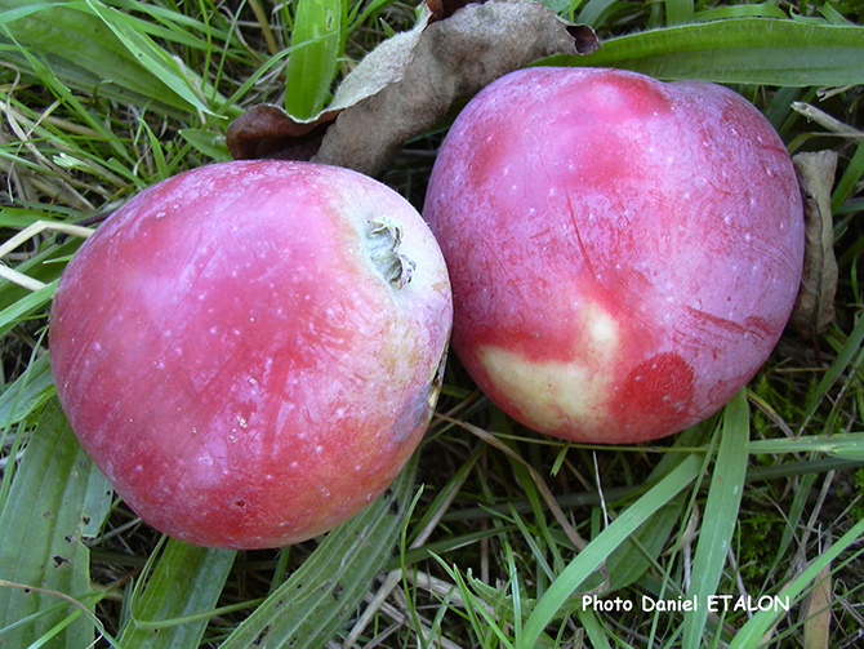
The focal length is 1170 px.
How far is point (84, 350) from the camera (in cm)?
20.9
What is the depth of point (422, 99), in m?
0.257
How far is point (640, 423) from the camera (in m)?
0.229
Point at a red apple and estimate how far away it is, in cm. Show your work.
Location: (252, 350)
Endpoints: (93, 458), (426, 230)
Size in the image = sqrt((426 - 93)**2 + (458 - 230)**2) = 404 px
Actual size ~ 7.1 cm
Distance = focal length * actual size / size in the image = 1170 * 7.1 / 404 = 20.6 cm
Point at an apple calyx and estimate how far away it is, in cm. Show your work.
Location: (388, 252)
Endpoints: (375, 218), (402, 287)
Size in the image = sqrt((402 - 375)**2 + (287 - 218)**2) = 74 px
Actual size ~ 1.3 cm
Distance = focal length * actual size / size in the image = 1170 * 1.3 / 74 = 20.6 cm
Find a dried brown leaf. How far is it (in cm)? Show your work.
Location: (816, 245)
Endpoints: (814, 338), (819, 151)
Size in the image = sqrt((819 - 814)**2 + (338 - 151)**2) = 187 px
Actual size ~ 4.1 cm
Distance = focal length * actual size / size in the image = 1170 * 4.1 / 187 = 25.7 cm
